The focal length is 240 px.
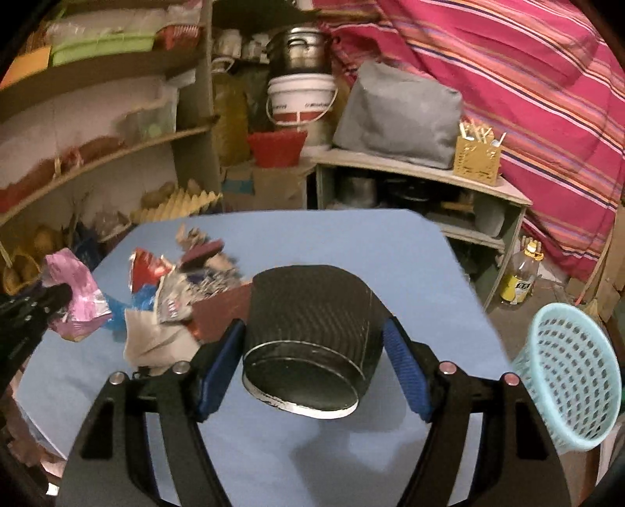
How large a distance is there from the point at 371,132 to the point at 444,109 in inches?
11.89

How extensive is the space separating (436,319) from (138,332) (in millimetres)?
361

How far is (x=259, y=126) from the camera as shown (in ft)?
3.352

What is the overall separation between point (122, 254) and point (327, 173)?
71.9cm

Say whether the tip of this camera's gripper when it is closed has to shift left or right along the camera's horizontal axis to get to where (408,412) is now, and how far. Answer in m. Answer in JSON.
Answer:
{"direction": "right", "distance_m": 0.086}

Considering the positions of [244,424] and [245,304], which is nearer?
[244,424]

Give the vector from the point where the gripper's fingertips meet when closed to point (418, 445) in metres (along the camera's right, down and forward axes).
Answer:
(0.090, 0.128, 0.015)

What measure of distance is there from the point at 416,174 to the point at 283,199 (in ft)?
1.418

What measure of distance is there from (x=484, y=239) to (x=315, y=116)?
2.672ft

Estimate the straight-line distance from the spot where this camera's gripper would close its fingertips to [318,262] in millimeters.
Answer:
249

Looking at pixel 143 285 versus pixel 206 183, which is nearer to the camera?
pixel 143 285

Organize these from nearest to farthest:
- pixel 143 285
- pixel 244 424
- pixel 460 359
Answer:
pixel 244 424
pixel 460 359
pixel 143 285

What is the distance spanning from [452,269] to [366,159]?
0.563 meters

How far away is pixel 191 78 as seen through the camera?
0.619 m

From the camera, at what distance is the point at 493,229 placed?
68.4cm

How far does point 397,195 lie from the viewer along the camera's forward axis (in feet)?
2.654

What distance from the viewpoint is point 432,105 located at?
0.606 m

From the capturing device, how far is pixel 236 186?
2.740 feet

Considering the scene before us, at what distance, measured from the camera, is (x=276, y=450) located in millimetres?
152

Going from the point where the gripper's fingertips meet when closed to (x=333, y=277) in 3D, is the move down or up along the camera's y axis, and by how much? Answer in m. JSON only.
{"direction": "up", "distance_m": 0.025}

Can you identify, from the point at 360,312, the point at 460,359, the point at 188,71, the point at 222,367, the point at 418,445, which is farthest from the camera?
the point at 188,71

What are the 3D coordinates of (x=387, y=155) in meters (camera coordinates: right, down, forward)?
(0.271, -0.371, 0.802)

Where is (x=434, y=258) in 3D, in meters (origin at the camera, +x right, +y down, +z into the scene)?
(0.206, 0.005, 0.375)

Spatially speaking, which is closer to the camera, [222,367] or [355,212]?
[222,367]

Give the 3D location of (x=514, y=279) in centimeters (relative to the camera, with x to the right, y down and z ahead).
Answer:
(90.3, 10.4, 79.9)

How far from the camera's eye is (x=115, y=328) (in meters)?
0.225

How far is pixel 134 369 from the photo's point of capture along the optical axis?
188 mm
